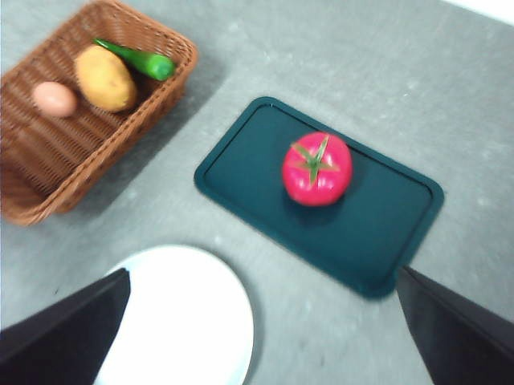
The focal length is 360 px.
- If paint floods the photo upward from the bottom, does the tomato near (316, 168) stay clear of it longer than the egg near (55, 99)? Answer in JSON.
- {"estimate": "no"}
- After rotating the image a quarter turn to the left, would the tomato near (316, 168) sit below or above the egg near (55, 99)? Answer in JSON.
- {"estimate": "above"}
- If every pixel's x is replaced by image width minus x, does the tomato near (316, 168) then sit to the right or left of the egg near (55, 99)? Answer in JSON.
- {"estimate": "left"}
